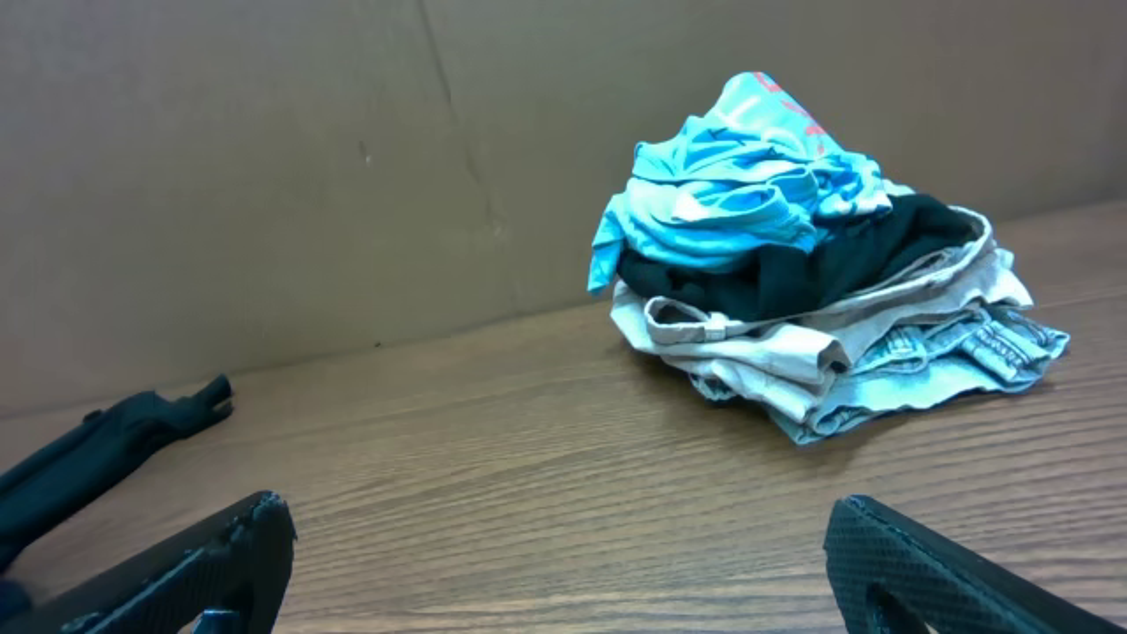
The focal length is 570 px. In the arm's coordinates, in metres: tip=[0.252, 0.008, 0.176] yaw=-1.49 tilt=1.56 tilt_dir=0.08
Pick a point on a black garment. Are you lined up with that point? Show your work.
Black garment: at (788, 282)
Where the gripper would land if it went straight down: below the image
Offset right in the image ≈ 0.119 m
Offset up in the image ≈ 0.247 m
Image right, in the arm's axes = (cos(yaw), sin(yaw)) = (cos(-1.49), sin(-1.49)) = (0.081, -0.997)
Image up, in the arm's axes = (-sin(yaw), cos(yaw)) = (0.997, 0.081)
Move = offset right × image right + offset up × image up = 0.119 × (0.081, -0.997) + 0.247 × (0.997, 0.081) = (0.256, -0.099) m
New position = tip + move = (0.252, 0.008) + (0.256, -0.099) = (0.508, -0.091) m
Length of the move = √(0.256² + (-0.099)²) = 0.274 m
Lined up (within 0.02 m)? 0.274 ≥ 0.02, so no
